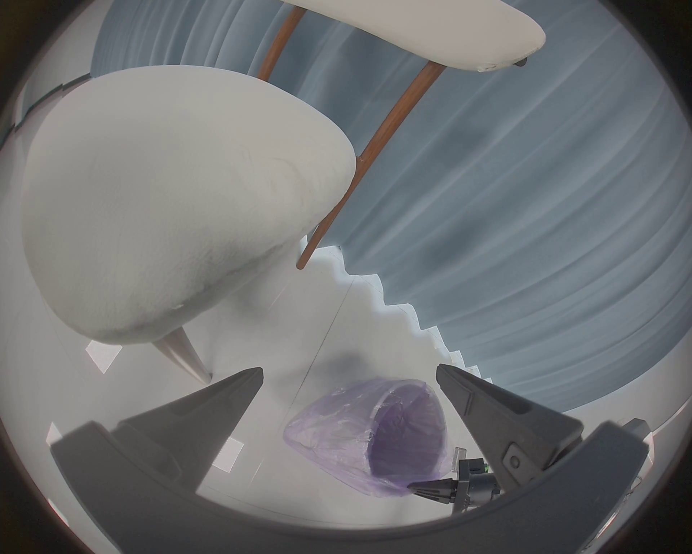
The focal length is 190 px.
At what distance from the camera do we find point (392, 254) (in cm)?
62.4

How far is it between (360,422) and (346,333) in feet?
1.133

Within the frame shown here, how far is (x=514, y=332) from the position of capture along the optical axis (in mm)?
621

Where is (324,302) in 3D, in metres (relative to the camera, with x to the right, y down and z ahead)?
(-0.070, 0.083, 0.611)

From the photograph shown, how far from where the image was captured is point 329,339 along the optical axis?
555 millimetres

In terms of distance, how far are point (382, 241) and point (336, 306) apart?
0.859 feet

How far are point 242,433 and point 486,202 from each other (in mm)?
850

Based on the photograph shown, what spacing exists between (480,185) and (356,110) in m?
0.378

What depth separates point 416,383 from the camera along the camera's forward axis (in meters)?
0.359

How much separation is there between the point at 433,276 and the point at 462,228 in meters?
0.173

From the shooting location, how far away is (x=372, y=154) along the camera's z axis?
0.993 feet

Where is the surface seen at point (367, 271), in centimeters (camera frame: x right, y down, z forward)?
(8.4, -2.3, 70.2)

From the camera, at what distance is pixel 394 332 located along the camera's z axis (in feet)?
2.349

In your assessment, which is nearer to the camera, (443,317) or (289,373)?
(289,373)

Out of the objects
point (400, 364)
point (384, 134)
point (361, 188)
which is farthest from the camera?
point (400, 364)

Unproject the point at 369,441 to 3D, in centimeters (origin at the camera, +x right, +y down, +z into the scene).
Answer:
(3.7, 25.4, 23.0)

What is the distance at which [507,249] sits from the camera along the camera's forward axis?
0.490 metres

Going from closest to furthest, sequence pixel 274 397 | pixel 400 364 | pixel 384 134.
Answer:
pixel 384 134, pixel 274 397, pixel 400 364

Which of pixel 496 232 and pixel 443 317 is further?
pixel 443 317

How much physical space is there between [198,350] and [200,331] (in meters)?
0.046

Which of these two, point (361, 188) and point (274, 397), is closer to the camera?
point (274, 397)

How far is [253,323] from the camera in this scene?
1.495 feet

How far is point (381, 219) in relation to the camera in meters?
0.553
